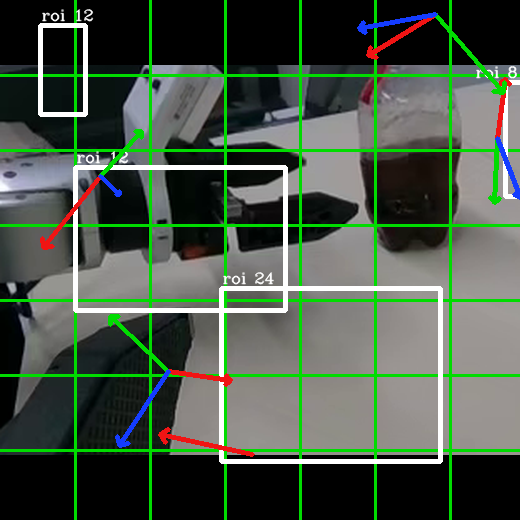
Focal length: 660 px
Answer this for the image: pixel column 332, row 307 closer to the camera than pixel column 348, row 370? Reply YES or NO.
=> NO
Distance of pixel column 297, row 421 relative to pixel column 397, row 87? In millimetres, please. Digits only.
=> 209
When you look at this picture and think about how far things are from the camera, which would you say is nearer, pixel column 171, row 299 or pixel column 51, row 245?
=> pixel column 51, row 245
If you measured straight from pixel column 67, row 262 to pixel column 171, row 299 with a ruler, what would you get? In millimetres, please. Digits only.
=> 96
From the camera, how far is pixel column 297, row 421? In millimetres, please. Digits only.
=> 321
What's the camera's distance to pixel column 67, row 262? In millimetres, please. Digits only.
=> 362
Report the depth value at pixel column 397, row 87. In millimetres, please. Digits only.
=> 392
